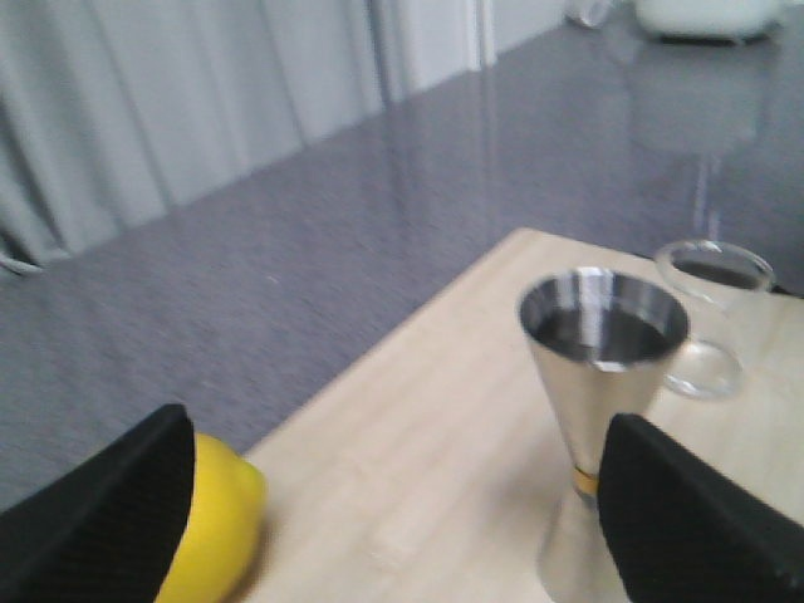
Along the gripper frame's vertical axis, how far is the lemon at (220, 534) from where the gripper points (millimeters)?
Shift 87 millimeters down.
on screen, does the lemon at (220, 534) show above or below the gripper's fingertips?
The lemon at (220, 534) appears below the gripper's fingertips in the photo.
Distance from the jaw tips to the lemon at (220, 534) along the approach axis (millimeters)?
Estimated 74 millimeters.
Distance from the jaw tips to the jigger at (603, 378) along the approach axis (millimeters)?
Estimated 53 millimeters.
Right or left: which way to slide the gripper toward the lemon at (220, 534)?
That's left.
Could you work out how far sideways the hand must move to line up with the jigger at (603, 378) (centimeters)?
About 5.7 centimeters to the right.
